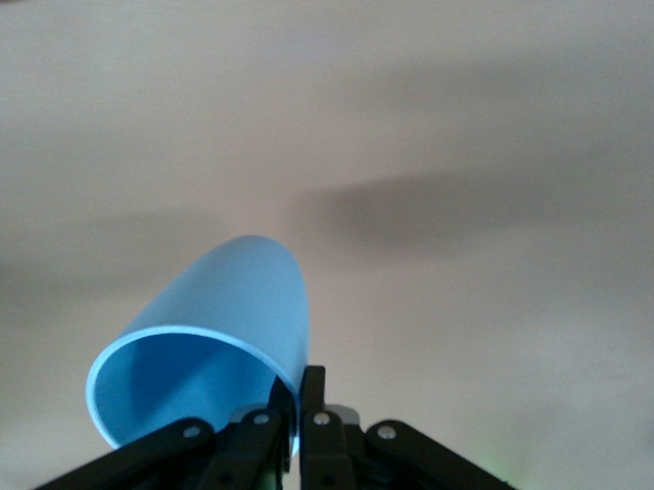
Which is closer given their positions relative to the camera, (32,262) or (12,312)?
(32,262)

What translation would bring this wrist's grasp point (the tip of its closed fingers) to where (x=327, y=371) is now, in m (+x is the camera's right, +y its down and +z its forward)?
(0.008, 0.082, 0.284)

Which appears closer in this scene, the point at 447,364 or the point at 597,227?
the point at 597,227

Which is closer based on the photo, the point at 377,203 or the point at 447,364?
the point at 377,203

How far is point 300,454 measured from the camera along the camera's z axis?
105 millimetres

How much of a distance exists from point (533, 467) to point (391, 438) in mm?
581

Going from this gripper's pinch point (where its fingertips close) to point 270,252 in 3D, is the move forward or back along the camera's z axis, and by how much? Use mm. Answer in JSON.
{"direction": "forward", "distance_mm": 24}

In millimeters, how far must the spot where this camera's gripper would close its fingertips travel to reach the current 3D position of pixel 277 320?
40

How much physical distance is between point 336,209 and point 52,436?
0.470m

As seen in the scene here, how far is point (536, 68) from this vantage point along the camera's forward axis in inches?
11.70

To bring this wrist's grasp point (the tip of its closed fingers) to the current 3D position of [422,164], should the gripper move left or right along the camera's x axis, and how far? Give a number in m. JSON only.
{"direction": "right", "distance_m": 0.089}

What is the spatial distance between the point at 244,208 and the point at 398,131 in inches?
5.75

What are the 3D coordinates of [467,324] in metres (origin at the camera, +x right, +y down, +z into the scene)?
(0.146, 0.082, 0.418)

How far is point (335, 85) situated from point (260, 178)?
9.7cm

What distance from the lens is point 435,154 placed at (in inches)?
12.92

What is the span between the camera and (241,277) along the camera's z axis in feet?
0.507

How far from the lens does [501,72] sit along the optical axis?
298mm

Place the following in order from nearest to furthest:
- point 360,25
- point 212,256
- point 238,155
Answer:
point 212,256 → point 360,25 → point 238,155

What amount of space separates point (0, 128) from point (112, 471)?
1.096 feet

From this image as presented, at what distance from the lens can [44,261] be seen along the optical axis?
370mm

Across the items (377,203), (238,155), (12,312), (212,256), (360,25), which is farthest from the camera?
(12,312)

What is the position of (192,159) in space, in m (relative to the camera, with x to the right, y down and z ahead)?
(-0.113, -0.072, 0.326)

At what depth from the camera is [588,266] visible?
387 mm

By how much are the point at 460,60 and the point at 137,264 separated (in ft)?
1.085

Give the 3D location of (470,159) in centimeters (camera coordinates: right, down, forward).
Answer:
(11.8, -7.3, 33.1)

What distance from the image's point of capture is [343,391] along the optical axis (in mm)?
465

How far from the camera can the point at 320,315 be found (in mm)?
409
